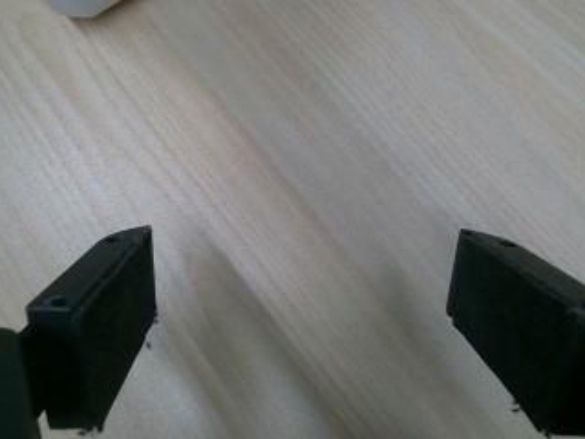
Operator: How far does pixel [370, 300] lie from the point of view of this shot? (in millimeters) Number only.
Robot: 122
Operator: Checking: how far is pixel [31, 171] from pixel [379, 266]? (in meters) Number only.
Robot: 0.118
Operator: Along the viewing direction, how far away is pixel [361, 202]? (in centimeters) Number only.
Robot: 12.6
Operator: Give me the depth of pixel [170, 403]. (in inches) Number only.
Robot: 4.6
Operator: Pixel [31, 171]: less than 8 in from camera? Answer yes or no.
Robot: Yes.
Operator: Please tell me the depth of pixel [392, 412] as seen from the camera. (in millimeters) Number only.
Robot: 116
